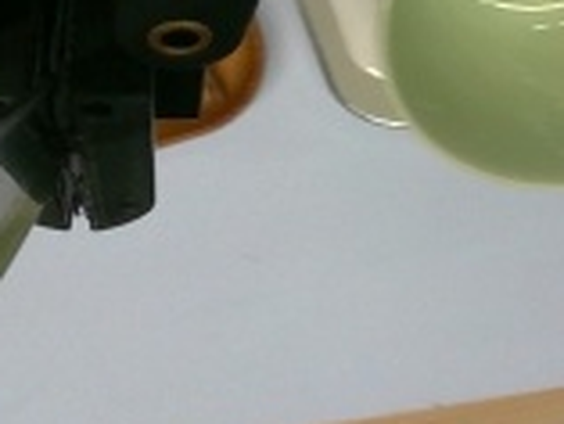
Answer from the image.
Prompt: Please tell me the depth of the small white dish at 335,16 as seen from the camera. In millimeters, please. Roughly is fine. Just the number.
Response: 273

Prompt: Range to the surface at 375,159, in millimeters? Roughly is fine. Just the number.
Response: 321

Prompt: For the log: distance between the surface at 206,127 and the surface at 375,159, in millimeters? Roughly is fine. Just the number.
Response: 73

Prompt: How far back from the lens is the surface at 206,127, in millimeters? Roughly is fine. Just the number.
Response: 288

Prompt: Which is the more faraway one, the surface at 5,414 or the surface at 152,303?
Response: surface at 5,414

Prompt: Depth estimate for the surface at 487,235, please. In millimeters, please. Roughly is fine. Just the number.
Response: 355

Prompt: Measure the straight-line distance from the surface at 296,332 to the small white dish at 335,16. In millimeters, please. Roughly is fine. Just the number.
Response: 179

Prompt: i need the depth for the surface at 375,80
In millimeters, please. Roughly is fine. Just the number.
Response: 289

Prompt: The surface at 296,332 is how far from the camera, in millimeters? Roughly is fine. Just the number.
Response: 398

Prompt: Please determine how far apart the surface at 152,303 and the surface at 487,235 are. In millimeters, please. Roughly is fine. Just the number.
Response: 156

